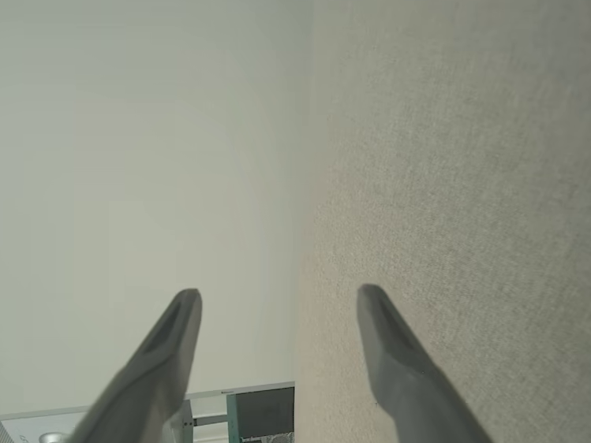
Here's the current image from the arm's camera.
How far is the surface at (x=443, y=20) from where the picture was taken?
(A) 32.5 centimeters
(B) 115.3 centimeters
(C) 17.3 centimeters
(D) 61.2 centimeters
C
Between the surface at (x=515, y=210) and the surface at (x=443, y=20), how far is it?
(A) 6.3 centimeters
(B) 8.9 centimeters
B
Check which of the surface at (x=394, y=120) and the surface at (x=515, y=210) is farther from the camera.
(A) the surface at (x=394, y=120)
(B) the surface at (x=515, y=210)
A
Is it the case that the surface at (x=260, y=217) lies farther from the camera than the surface at (x=354, y=61)?
(A) No
(B) Yes
B
Judging from the image, how far is the surface at (x=354, y=61) from the surface at (x=260, y=217)?
(A) 167.7 centimeters
(B) 53.9 centimeters
(C) 95.1 centimeters
B
depth from camera for the surface at (x=566, y=214)
(A) 22.7 centimeters
(B) 12.5 centimeters
B
